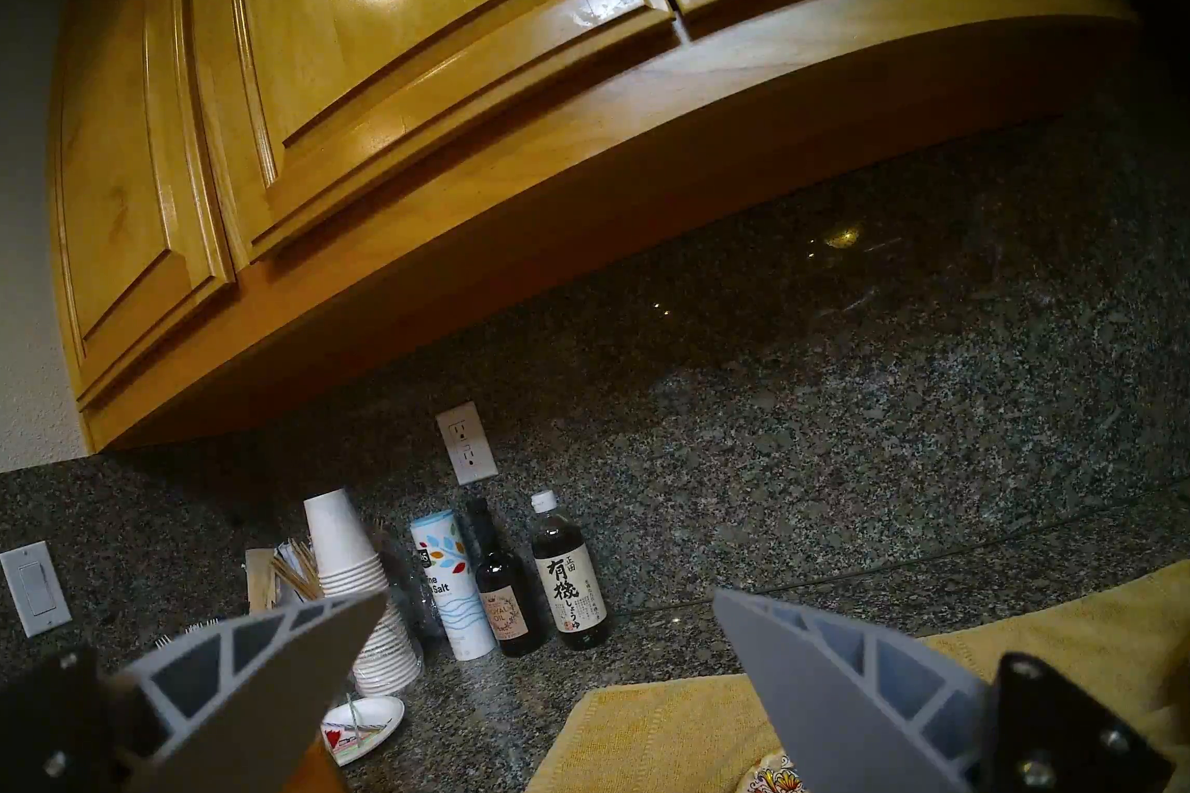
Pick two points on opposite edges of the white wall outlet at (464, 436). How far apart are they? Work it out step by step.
True size ≈ 11.0 cm
Edge pixels: (454, 408), (479, 479)
Apparent size = √((479 − 454)² + (479 − 408)²) = 75 px
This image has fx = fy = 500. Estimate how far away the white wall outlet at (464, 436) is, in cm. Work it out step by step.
Depth = focal length × true size / apparent size = 500 × 11.0 / 75 = 73.3 cm
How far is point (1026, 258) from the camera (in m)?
0.452
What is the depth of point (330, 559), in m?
0.670
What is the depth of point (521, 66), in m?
0.324
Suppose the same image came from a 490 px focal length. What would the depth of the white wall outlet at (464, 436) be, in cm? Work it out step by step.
Depth = focal length × true size / apparent size = 490 × 11.0 / 75 = 71.9 cm
